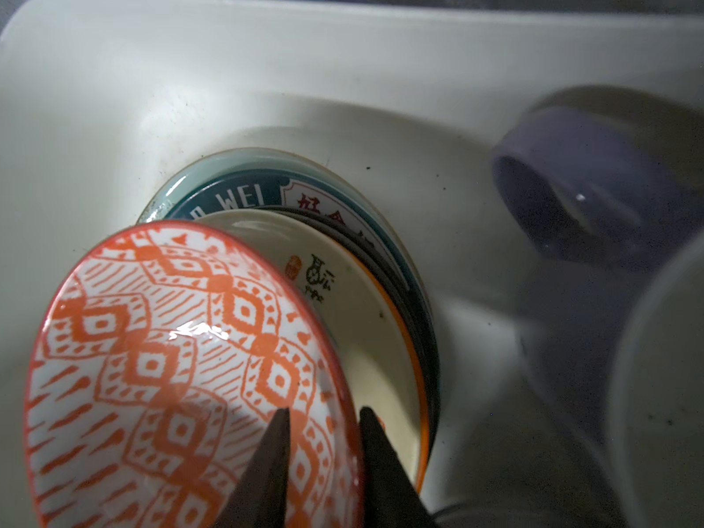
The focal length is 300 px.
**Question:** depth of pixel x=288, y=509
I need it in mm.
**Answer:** 101 millimeters.

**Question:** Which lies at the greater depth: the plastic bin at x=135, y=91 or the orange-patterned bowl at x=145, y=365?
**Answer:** The plastic bin.

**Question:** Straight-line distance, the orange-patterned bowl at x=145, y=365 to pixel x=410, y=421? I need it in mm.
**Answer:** 112 millimeters.

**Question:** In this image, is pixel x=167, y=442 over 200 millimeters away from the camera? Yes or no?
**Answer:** No.

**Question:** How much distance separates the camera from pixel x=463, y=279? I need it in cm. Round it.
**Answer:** 14 centimeters.

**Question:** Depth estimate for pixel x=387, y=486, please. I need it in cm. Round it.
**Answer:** 7 centimeters.

